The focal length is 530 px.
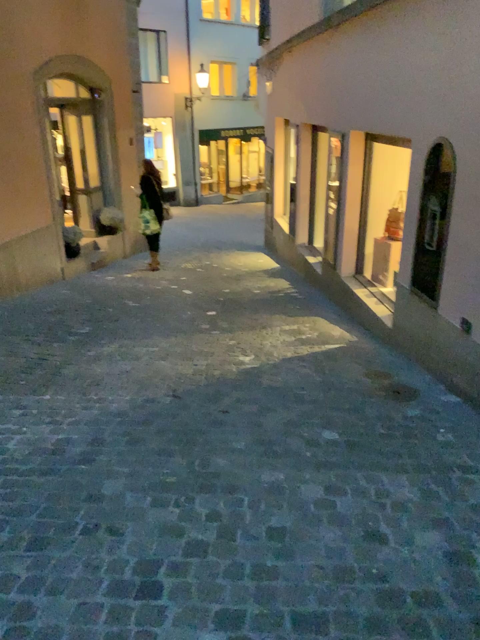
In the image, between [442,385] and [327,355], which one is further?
[327,355]

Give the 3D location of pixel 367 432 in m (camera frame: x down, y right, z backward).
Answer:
(0.65, 0.69, -2.86)

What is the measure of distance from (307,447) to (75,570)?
127cm

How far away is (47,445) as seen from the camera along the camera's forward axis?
2.83m

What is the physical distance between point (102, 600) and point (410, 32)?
12.7 feet

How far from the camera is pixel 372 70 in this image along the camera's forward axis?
4.47 metres

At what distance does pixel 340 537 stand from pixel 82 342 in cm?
315

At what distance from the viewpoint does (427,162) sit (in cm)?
348

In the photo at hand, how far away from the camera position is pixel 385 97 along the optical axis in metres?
4.22

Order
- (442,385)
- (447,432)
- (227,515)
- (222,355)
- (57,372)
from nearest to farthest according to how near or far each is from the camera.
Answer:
(227,515), (447,432), (442,385), (57,372), (222,355)

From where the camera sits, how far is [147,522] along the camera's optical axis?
2.16 m

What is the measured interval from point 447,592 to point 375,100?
3.86 meters

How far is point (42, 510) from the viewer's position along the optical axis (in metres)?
2.27

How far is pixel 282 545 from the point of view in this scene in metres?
1.99

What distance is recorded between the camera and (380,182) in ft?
13.5

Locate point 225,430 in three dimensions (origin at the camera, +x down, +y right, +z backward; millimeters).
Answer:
(651, -78, -2945)

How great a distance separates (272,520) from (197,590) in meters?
0.46

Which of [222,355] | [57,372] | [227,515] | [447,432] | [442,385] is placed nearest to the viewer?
[227,515]

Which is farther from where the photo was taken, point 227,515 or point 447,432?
point 447,432

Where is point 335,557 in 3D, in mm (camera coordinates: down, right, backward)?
(885, 348, -1916)

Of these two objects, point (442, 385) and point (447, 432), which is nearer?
point (447, 432)

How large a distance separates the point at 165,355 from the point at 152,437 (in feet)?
4.56

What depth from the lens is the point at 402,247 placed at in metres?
4.03
